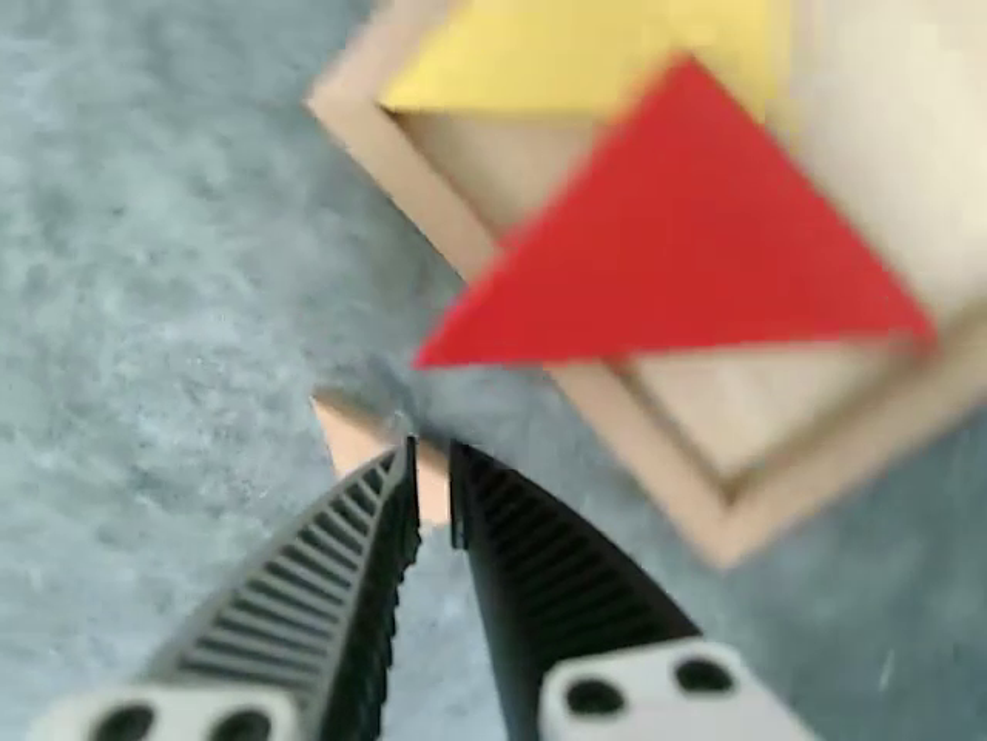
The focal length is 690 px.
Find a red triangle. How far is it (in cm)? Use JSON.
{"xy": [690, 238], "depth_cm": 12.2}
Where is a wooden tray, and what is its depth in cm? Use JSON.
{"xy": [742, 440], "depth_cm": 14.3}
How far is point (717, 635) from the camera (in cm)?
15.7
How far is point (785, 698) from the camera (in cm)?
15.9
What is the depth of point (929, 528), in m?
0.144
